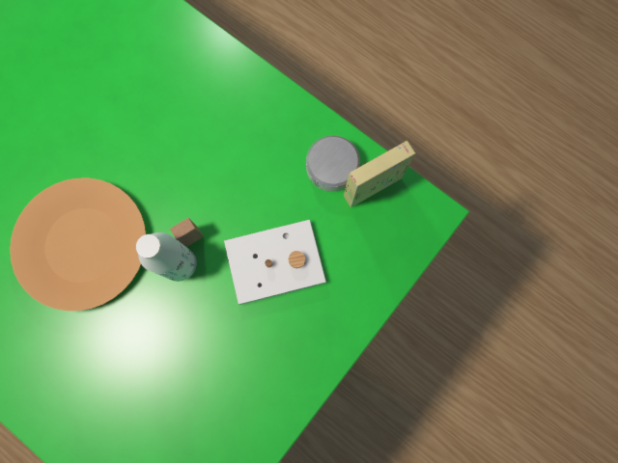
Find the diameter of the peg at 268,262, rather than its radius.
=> 1.1 cm.
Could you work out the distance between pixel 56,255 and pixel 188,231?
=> 23.0 cm.
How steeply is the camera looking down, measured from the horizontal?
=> 79 degrees.
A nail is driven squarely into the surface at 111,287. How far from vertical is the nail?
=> 23 degrees.
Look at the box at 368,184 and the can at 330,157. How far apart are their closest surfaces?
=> 0.8 cm.
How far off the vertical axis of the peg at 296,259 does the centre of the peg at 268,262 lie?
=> 4.3 cm.
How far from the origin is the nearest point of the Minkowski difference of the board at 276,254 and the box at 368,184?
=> 6.9 cm.
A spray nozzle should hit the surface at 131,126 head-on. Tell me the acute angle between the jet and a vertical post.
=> 0 degrees.
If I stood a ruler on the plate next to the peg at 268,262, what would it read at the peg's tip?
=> 1.4 cm.
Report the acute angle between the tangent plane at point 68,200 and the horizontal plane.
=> 22 degrees.
